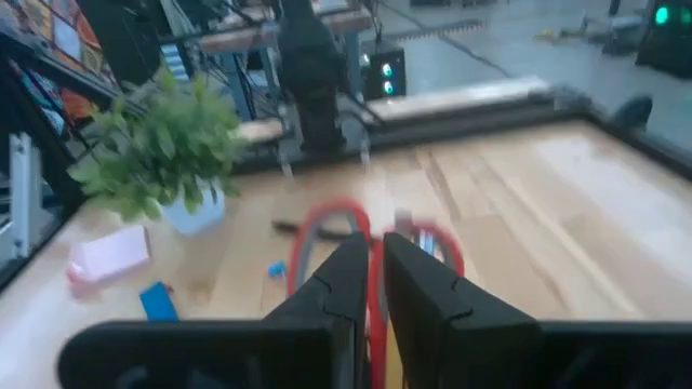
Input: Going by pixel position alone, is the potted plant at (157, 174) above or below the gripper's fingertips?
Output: above
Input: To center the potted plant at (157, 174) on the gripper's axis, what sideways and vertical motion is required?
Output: 19.4 centimetres to the left, 4.7 centimetres down
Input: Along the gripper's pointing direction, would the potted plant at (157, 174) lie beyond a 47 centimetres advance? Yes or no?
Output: no
